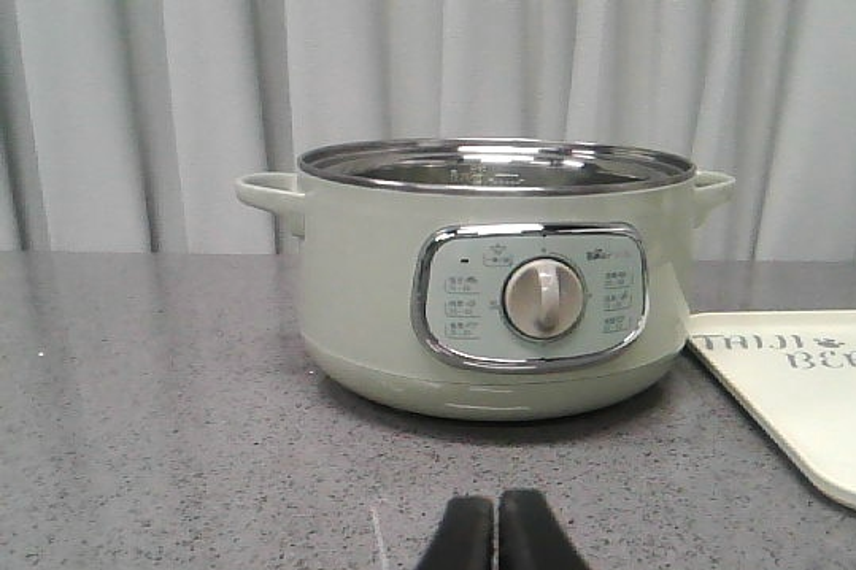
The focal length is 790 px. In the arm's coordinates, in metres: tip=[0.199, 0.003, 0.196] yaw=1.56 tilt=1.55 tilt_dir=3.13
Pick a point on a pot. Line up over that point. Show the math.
Pot: pixel (488, 278)
Where the gripper would land: below the picture
Offset right in the picture ~ 0.002 m
Offset up in the picture ~ 0.261 m
Picture right, in the arm's axes = (cos(yaw), sin(yaw)) = (cos(1.56), sin(1.56)) = (0.011, 1.000)
Picture up, in the arm's axes = (-sin(yaw), cos(yaw)) = (-1.000, 0.011)
Move = offset right * picture right + offset up * picture up = 0.002 * (0.011, 1.000) + 0.261 * (-1.000, 0.011) = (-0.261, 0.005) m
Goal = tip + move = (0.199, 0.003) + (-0.261, 0.005) = (-0.062, 0.008) m
Distance to move = sqrt((-0.261)**2 + 0.005**2) = 0.261 m
Lined up already (within 0.02 m)? 0.261 >= 0.02, so no
